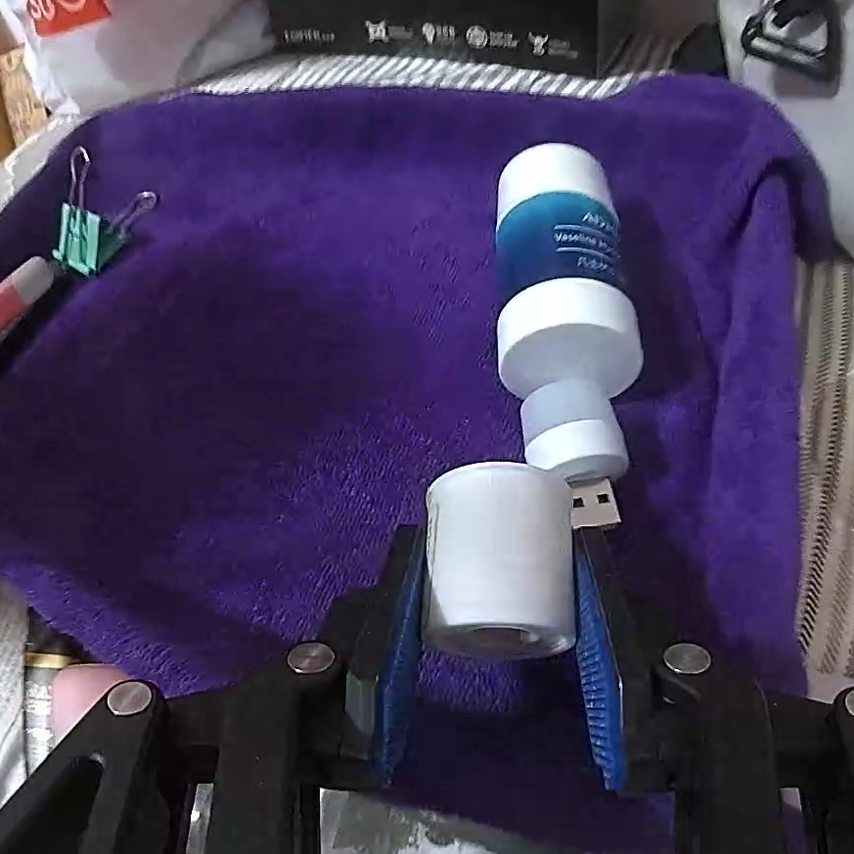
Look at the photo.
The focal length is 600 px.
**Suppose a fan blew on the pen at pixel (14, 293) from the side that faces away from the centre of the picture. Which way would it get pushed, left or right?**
right

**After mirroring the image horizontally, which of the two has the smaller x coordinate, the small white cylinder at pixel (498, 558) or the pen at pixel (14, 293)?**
the small white cylinder

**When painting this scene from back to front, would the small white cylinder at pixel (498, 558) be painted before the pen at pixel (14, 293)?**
no

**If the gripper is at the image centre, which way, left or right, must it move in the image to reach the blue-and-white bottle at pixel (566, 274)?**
right

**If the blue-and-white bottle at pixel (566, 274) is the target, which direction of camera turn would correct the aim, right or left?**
right

